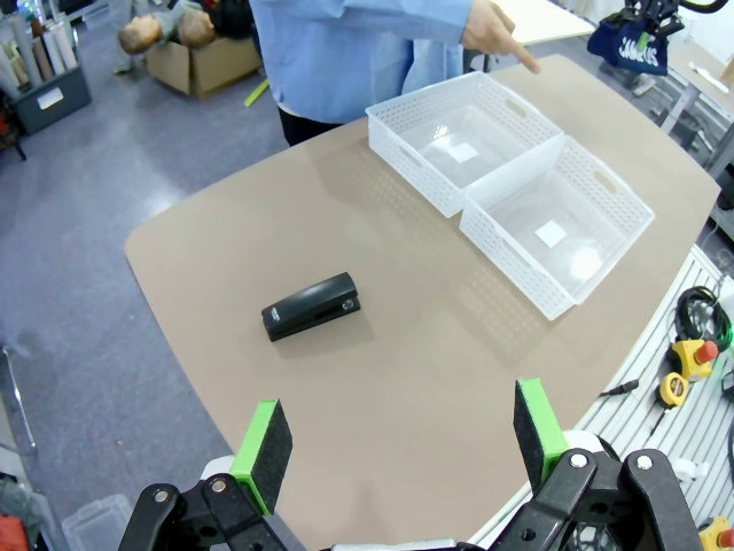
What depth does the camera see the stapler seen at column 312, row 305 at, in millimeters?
475 mm
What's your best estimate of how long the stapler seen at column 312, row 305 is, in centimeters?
11.4 cm
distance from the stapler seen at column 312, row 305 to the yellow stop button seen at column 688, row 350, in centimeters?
71.3 cm
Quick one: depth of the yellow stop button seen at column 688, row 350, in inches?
24.9 in
